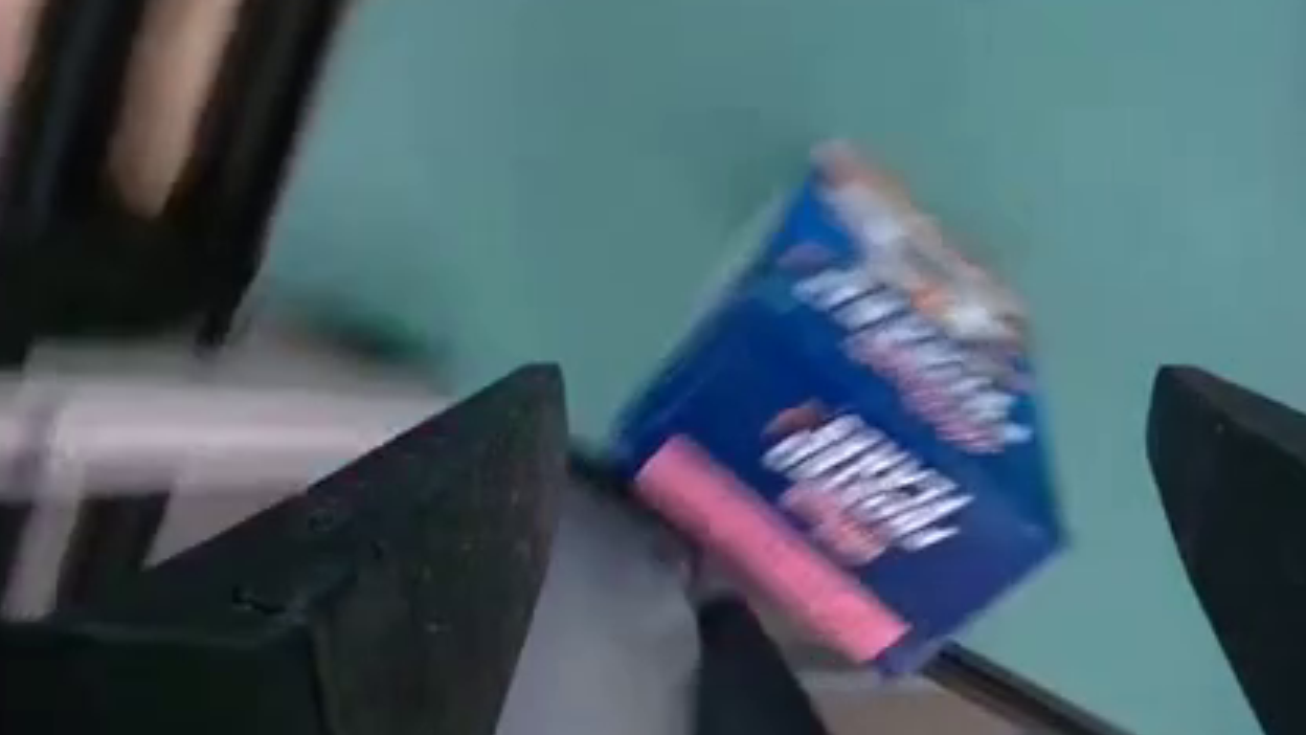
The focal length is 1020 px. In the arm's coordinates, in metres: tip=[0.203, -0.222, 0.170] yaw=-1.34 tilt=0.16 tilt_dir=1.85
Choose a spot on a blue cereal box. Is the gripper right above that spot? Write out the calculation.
Blue cereal box: at (833, 438)
Where the gripper would land: (916, 66)
Gap right in the picture ≈ -0.007 m
Gap up in the picture ≈ -0.036 m
Picture right, in the arm's axes = (cos(yaw), sin(yaw)) = (cos(-1.34), sin(-1.34)) = (0.229, -0.973)
Picture up, in the arm's axes = (-sin(yaw), cos(yaw)) = (0.973, 0.229)
Move = gap right × picture right + gap up × picture up = -0.007 × (0.229, -0.973) + (-0.036) × (0.973, 0.229) = (-0.037, -0.001) m
Goal = tip + move = (0.203, -0.222) + (-0.037, -0.001) = (0.166, -0.223) m
Length of the move = √((-0.037)² + (-0.001)²) = 0.037 m
Lined up (within 0.02 m)? 0.037 ≥ 0.02, so no
